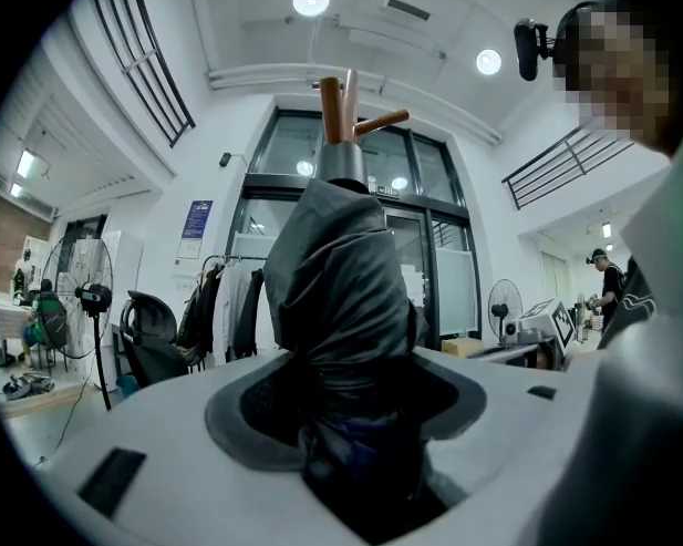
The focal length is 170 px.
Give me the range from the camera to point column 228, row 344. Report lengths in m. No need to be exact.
About 1.07 m.
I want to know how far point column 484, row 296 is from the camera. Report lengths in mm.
I'd estimate 2052 mm.
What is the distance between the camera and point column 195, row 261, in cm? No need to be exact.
About 133 cm from the camera.
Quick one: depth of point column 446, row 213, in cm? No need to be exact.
Its depth is about 223 cm.
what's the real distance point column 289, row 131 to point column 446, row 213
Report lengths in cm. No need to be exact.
Just about 292 cm.
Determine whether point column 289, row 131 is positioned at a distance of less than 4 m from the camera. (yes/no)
yes
